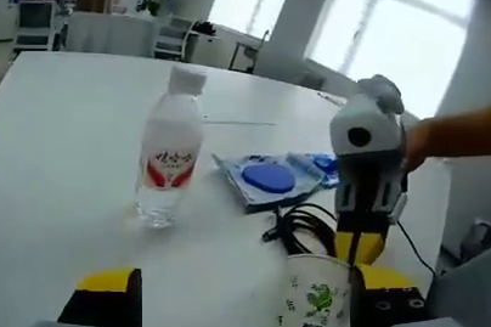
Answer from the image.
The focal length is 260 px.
**Question:** Express the location of the paper cup relative to the camera as a 3D vector in millimetres, with the axes being x forward, y left, z up.
**Answer:** (188, -58, -105)

**Question:** From the gripper camera's point of view, where exactly is the bottle? Please answer with x, y, z in millimetres using the axes x forward, y left, z up.
**Answer:** (219, 65, 19)

